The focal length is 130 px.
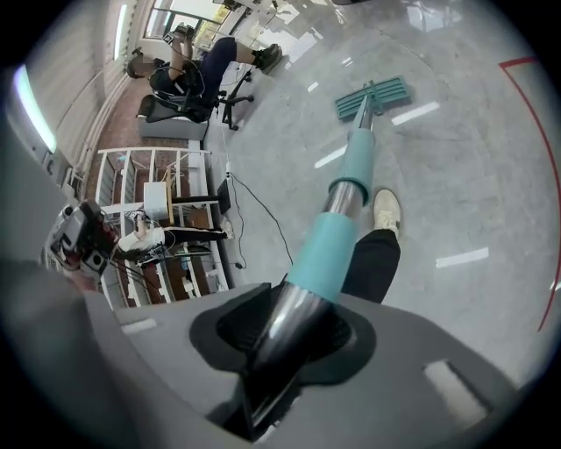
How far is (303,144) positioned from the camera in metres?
0.680

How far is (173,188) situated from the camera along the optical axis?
1563mm

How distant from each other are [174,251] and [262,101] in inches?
64.82

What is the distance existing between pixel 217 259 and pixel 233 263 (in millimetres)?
349

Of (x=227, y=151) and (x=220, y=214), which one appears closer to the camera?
(x=227, y=151)

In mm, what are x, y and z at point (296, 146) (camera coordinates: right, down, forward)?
(68, -448, 718)

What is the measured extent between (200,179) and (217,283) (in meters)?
1.884

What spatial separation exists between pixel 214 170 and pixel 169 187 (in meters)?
0.993

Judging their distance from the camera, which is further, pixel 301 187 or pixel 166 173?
pixel 166 173

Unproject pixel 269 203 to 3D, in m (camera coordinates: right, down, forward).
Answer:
(-0.118, -0.135, 0.968)

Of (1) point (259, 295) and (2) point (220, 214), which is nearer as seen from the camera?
(1) point (259, 295)

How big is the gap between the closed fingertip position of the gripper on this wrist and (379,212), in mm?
505

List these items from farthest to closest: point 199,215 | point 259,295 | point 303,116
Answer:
point 199,215 → point 303,116 → point 259,295

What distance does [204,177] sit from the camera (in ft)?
6.251

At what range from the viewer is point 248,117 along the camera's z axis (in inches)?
41.36

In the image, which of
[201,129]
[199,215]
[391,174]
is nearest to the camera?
[391,174]

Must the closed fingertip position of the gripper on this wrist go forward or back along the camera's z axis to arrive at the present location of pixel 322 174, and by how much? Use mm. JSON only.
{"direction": "forward", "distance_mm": 526}

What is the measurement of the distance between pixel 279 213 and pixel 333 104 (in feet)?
2.369

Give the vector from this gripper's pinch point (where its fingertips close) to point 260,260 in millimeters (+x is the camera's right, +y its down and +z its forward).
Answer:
(-216, 294, 1048)

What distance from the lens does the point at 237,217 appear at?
54.48 inches

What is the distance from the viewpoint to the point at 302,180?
72.4 cm

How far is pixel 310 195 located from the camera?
2.299 feet

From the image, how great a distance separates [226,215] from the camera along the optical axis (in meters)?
1.624

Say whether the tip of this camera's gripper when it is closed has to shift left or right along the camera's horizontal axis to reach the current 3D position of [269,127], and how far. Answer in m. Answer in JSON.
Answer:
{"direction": "left", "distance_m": 0.113}

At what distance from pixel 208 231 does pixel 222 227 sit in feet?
0.822

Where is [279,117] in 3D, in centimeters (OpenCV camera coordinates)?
(-4.4, -73.3, 78.2)

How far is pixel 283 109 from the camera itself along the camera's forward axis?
0.738 m
